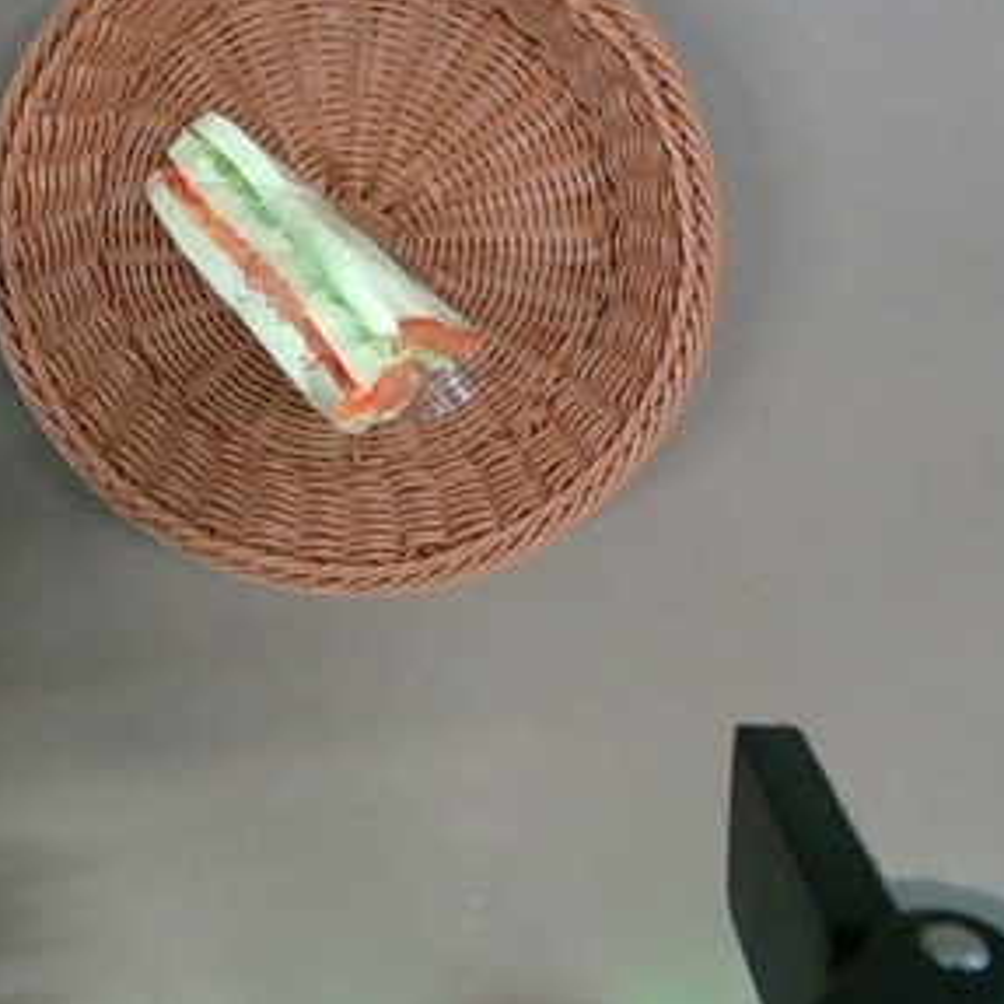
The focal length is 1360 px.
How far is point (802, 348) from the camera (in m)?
0.603
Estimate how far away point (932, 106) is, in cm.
57.4
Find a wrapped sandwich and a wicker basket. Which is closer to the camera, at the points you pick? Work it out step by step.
Wrapped sandwich: at (302, 278), depth ≈ 50.0 cm
Wicker basket: at (124, 404), depth ≈ 58.3 cm
Comparison: 50.0 < 58.3
Answer: wrapped sandwich
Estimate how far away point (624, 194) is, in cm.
56.5
